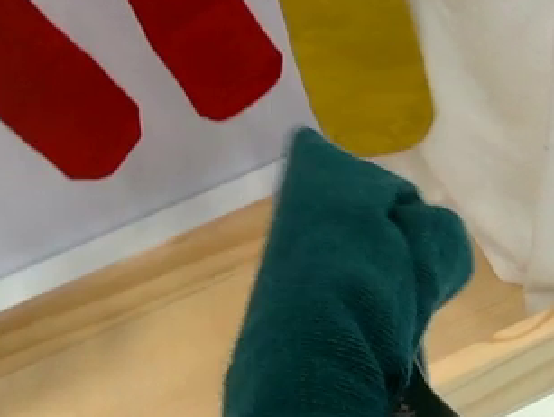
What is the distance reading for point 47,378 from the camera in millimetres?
550

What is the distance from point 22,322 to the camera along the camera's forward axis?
0.551 meters

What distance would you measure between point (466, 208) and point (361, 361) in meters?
0.393

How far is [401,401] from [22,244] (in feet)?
2.190

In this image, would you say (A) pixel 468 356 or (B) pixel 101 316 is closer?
(A) pixel 468 356

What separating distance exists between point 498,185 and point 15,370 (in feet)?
1.294

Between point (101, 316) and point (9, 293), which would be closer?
point (101, 316)

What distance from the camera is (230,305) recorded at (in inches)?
21.34

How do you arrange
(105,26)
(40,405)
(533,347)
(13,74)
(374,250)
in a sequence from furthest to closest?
(105,26) → (40,405) → (13,74) → (533,347) → (374,250)

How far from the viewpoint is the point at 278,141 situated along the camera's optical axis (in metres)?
0.715

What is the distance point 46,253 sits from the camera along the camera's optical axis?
72.1 centimetres

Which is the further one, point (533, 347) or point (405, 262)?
point (533, 347)

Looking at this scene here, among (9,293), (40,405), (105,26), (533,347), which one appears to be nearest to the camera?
(533,347)

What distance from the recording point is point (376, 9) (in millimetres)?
416

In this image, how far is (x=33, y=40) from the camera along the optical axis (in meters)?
0.430

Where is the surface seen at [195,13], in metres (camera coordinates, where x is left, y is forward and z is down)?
(0.048, 0.447, -0.118)

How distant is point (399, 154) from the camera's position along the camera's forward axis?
0.493 metres

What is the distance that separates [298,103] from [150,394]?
324 millimetres

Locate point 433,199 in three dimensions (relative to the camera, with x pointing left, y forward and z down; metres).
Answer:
(-0.114, 0.503, -0.006)

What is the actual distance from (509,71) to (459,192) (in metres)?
0.120

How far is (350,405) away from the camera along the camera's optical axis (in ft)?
0.296

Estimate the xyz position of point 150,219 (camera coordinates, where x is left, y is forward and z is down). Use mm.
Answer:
(117, 689, 11)

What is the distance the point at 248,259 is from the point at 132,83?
202 mm
